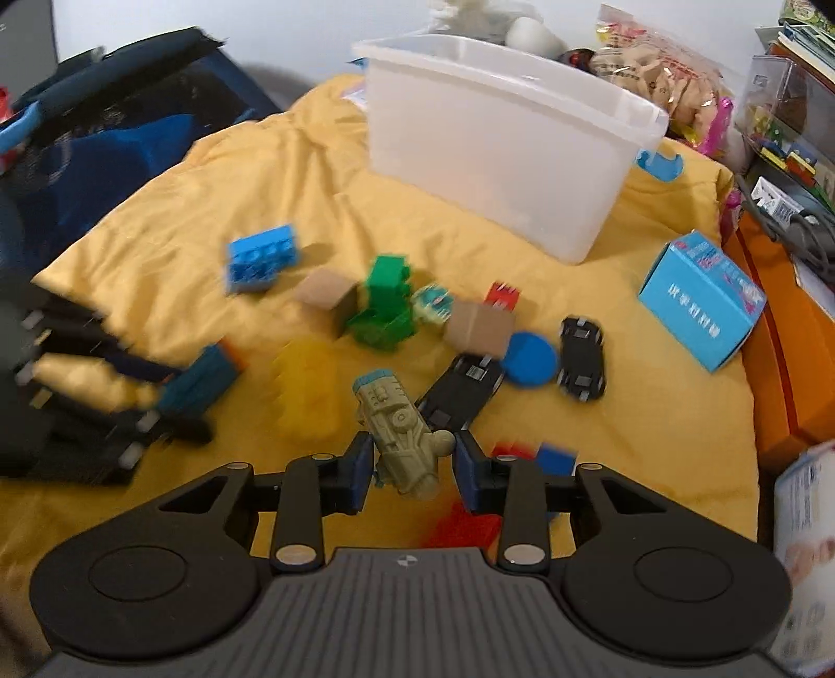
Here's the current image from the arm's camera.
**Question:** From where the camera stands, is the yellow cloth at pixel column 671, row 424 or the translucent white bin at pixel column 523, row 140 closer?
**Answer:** The yellow cloth

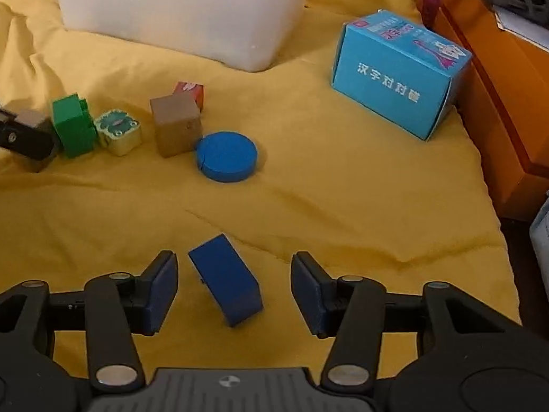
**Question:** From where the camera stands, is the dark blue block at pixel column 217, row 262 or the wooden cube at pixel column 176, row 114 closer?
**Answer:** The dark blue block

